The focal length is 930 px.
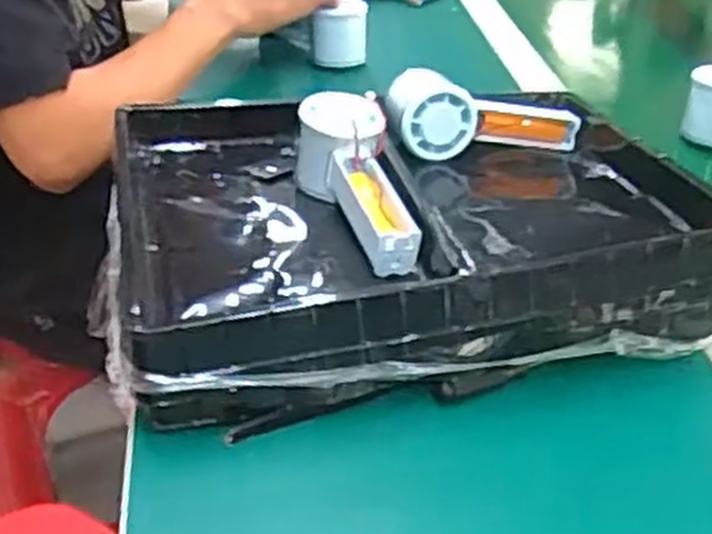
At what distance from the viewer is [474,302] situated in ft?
1.693

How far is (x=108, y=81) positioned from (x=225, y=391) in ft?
1.364

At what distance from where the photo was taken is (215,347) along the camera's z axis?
493 millimetres

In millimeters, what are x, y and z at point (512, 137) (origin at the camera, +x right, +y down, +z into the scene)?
(123, -102, 730)

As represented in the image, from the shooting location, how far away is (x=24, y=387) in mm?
1070

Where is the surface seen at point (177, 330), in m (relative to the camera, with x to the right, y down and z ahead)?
(-0.093, 0.033, 0.487)

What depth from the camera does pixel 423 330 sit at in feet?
1.689

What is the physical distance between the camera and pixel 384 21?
3.720 feet

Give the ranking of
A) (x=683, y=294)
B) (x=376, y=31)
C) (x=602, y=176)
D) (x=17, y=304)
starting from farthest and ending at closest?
1. (x=376, y=31)
2. (x=17, y=304)
3. (x=602, y=176)
4. (x=683, y=294)

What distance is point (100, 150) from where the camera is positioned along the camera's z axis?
0.786 metres

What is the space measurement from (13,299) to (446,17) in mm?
603

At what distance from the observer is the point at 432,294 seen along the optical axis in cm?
51.0

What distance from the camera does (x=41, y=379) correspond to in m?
1.061

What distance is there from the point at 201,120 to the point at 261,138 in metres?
0.047

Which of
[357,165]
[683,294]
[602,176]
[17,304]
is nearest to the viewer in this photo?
[683,294]

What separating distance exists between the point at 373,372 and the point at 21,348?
64.5cm

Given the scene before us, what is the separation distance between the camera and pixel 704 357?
567 mm

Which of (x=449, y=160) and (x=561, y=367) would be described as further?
(x=449, y=160)

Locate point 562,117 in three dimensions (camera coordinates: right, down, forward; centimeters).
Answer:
(16.8, -12.1, 75.2)

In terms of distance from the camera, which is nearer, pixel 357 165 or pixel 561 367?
pixel 561 367

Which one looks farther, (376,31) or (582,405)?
(376,31)

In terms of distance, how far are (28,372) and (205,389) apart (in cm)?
62.9

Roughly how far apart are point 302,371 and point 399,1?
0.741 m
